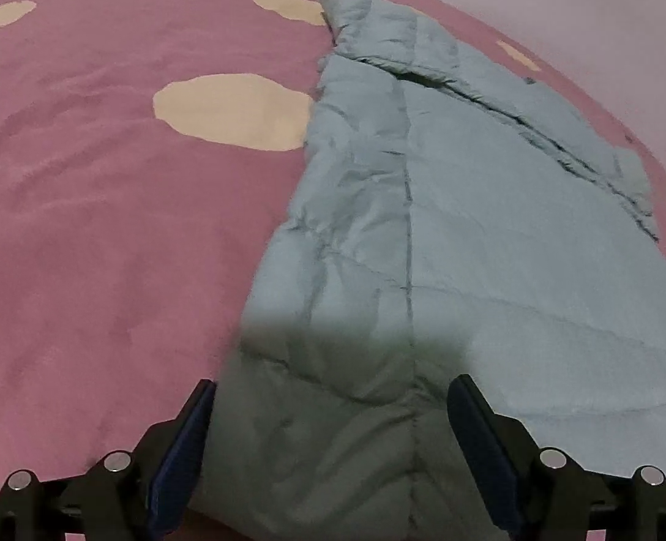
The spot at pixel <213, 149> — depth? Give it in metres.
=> 0.180 metres
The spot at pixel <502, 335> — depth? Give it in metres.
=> 0.148 metres
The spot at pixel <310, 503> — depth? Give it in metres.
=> 0.093 metres
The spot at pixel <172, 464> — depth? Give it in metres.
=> 0.072 metres
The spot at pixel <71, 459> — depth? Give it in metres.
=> 0.086 metres
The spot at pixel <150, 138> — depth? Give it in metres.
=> 0.171 metres
